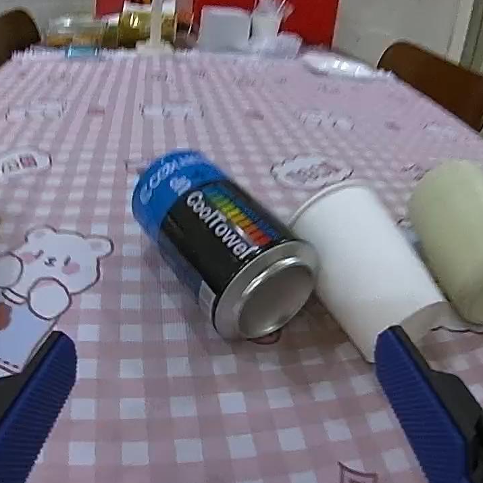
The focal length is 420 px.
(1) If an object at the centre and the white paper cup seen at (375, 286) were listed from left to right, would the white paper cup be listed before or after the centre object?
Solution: after
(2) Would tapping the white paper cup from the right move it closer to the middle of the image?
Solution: yes
